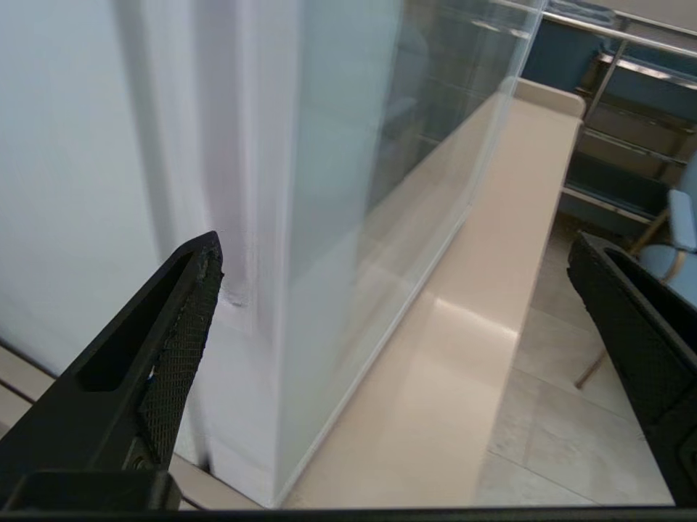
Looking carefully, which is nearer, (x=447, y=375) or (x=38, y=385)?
(x=38, y=385)

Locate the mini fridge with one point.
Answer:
[24,159]

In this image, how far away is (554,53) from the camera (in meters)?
1.76

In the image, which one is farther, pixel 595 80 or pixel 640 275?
pixel 595 80

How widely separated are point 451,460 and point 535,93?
2.400ft

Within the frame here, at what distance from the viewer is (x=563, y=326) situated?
1.91 meters

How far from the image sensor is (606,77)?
1.78 m

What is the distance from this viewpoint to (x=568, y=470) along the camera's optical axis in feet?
4.77

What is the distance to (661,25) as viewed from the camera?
1.94 meters

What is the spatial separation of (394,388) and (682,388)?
29.1cm

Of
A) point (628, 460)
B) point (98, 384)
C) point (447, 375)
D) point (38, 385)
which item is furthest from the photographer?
point (628, 460)

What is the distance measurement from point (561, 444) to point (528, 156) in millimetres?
1200

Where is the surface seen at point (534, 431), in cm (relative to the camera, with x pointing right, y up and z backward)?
(60.9, -56.4, -153.3)

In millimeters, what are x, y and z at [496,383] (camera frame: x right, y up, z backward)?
(120, -100, -379)

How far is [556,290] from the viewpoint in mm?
2061

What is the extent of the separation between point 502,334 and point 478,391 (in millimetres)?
70

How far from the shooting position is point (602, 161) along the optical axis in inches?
88.92

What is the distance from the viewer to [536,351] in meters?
1.78
